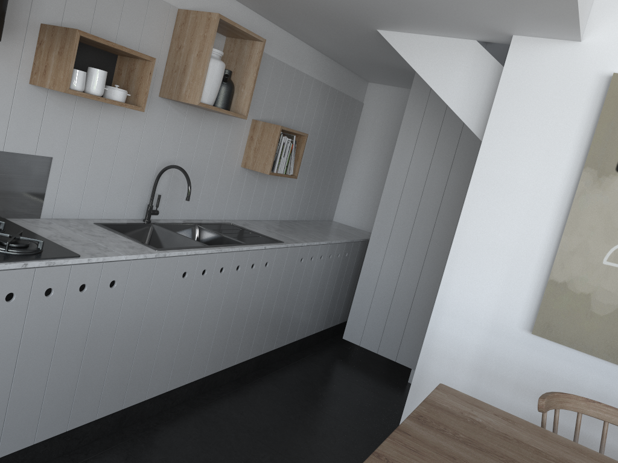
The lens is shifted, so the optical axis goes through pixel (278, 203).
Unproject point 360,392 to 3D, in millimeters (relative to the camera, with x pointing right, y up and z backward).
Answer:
(565, -1294, -3631)

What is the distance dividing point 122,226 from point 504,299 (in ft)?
6.46

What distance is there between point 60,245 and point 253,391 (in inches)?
64.8

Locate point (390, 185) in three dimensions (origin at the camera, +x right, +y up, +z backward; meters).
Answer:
(0.87, 0.14, -4.15)

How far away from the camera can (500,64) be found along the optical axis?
2.78m

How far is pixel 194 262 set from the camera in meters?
2.67

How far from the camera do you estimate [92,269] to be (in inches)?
83.8

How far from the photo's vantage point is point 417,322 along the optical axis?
4.00 meters

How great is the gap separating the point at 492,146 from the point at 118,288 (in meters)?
1.89

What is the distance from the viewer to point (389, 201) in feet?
13.6

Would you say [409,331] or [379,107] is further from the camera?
[379,107]

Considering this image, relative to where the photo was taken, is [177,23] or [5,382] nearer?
[5,382]

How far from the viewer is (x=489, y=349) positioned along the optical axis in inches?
103

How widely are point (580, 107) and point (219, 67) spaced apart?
1789 millimetres

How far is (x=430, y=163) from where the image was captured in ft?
13.1

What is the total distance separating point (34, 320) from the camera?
196 centimetres

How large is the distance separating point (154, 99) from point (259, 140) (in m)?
0.96

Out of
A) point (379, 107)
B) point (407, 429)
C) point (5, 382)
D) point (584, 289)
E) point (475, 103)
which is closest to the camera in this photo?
point (407, 429)

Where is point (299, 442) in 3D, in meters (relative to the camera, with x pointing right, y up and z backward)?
(0.12, -1.27, -2.83)

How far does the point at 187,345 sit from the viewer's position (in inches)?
111

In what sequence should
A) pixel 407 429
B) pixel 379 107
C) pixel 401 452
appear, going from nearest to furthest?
pixel 401 452 < pixel 407 429 < pixel 379 107

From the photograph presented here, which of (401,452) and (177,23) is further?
(177,23)

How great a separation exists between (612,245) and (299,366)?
7.27 feet
